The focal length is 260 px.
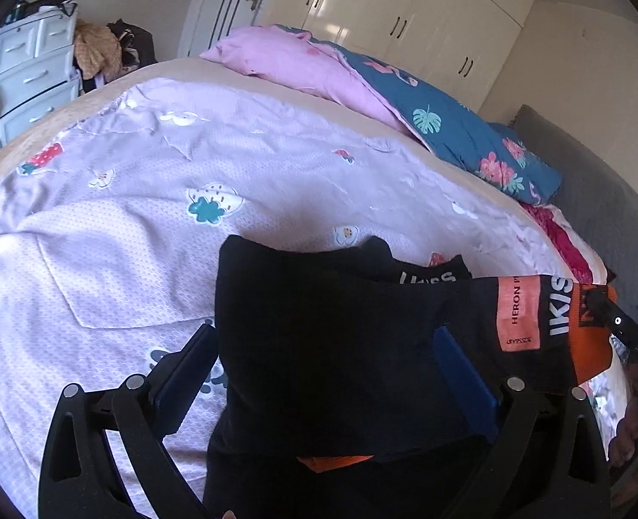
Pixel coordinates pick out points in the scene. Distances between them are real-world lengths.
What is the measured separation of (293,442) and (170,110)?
0.50m

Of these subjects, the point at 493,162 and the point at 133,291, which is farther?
the point at 493,162

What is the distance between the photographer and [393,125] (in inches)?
34.78

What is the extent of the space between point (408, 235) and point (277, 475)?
328 millimetres

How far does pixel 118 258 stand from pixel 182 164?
158 millimetres

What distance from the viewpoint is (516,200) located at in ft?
3.32

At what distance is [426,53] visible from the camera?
1790mm

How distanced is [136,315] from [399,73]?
3.863ft

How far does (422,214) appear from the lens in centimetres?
42.3

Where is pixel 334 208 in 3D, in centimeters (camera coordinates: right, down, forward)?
(2.0, -6.5, 33.2)

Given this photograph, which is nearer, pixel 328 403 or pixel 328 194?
pixel 328 403

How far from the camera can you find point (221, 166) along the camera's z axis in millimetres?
301

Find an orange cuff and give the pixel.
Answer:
[590, 346]

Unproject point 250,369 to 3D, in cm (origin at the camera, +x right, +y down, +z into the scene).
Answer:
(-4.2, 6.8, 14.9)

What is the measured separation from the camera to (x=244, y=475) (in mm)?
108

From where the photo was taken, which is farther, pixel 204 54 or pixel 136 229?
pixel 204 54

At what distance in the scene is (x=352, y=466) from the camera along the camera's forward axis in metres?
0.13

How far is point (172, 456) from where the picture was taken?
0.11 metres

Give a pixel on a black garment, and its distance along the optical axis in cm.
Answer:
(324,325), 18.4 cm

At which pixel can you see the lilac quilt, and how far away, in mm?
(132, 239), 182 mm
